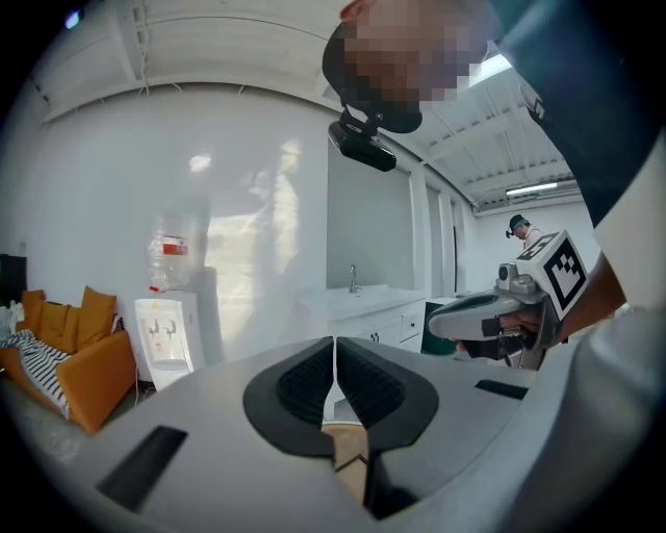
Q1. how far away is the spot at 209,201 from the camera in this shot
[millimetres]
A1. roughly 942 mm

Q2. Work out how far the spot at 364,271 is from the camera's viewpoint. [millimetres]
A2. roughly 1757 mm

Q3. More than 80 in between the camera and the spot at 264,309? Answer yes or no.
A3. no

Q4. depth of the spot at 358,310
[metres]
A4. roughly 0.898 m

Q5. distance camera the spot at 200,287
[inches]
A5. roughly 36.0 in

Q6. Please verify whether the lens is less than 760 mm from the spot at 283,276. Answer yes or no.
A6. no

